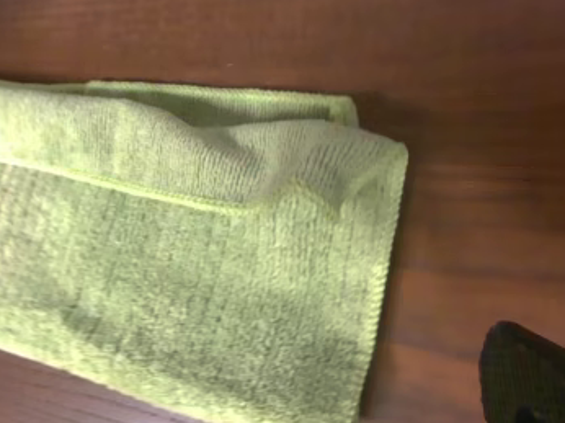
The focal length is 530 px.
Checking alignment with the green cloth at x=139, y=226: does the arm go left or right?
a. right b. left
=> b.
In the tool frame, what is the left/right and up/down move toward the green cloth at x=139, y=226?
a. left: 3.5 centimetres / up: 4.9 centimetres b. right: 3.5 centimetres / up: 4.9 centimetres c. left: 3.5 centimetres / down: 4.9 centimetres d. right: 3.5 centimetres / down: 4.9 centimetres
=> c.
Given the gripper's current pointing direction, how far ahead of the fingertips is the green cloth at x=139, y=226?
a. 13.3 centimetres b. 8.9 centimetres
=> a.
